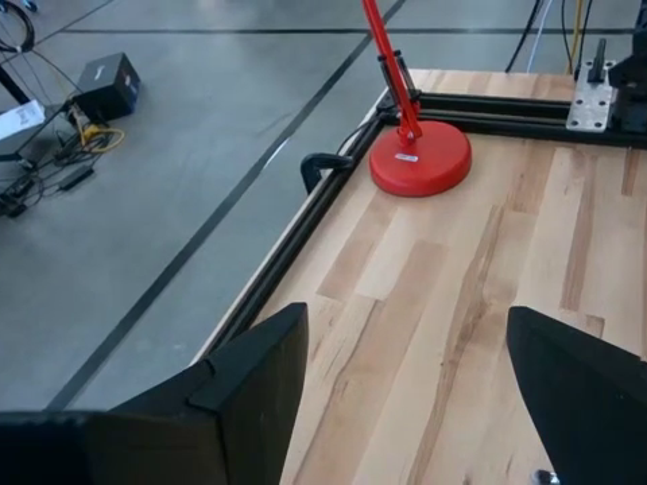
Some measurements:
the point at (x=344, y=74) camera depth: 263.7 cm.
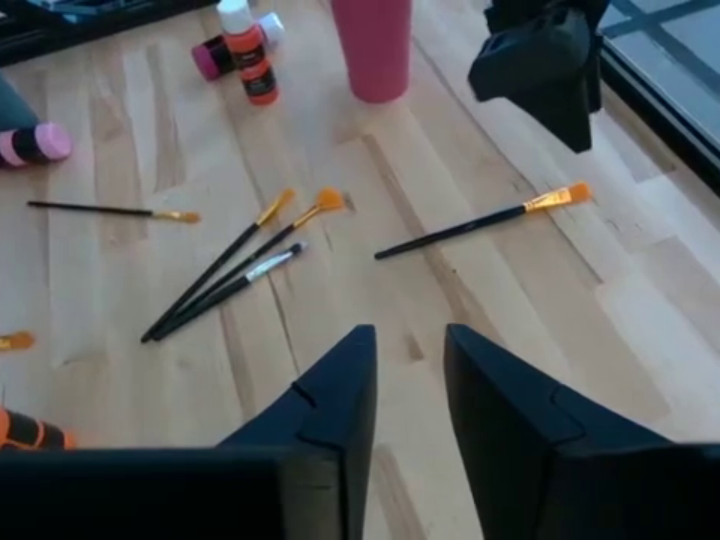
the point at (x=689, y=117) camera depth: 40.3 cm.
